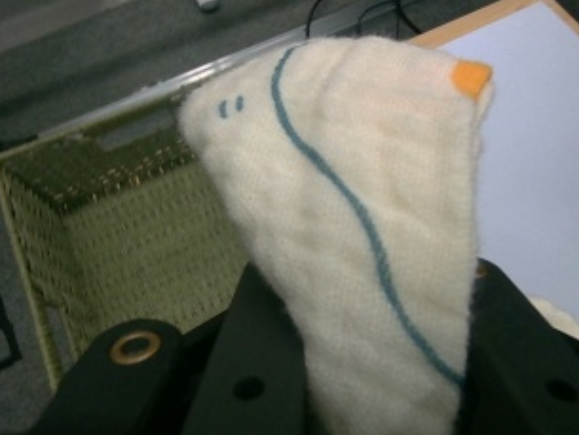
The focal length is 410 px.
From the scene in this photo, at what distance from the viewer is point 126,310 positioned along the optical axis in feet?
1.503

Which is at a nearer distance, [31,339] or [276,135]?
[276,135]

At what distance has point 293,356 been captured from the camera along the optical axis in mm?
64

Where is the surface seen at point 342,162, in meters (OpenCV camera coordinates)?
(0.008, -0.009, 0.064)

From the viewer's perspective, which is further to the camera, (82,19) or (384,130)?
(82,19)

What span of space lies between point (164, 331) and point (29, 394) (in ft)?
4.084

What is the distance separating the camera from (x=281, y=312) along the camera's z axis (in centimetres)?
7.4

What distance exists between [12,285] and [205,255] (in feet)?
3.128

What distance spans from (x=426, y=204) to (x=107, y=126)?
42.4 centimetres

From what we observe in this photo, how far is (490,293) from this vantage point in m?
0.075

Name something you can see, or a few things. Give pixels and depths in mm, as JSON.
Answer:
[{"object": "cloth", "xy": [348, 198], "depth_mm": 63}, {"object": "basket", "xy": [101, 217], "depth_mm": 499}]

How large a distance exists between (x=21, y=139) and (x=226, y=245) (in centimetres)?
114.5

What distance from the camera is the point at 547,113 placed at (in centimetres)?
53.1

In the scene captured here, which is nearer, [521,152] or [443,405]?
[443,405]

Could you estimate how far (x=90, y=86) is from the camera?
4.533ft

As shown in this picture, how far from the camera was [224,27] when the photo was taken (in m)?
1.462

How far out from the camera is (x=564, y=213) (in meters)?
0.477

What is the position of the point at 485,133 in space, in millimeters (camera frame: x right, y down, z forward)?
(258, -110, 522)
